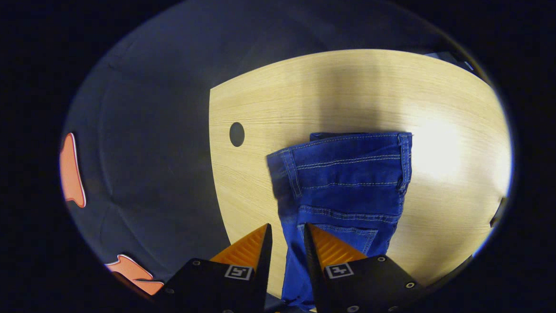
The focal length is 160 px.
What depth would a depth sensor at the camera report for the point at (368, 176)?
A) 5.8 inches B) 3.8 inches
A) 5.8 inches
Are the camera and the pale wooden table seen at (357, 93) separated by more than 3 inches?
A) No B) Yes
B) Yes
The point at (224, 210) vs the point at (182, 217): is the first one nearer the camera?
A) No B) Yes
A) No
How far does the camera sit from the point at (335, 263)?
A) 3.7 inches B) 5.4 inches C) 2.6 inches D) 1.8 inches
C) 2.6 inches
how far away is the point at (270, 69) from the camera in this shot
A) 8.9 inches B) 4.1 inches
A) 8.9 inches
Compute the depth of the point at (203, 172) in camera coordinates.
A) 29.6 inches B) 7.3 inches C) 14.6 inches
C) 14.6 inches
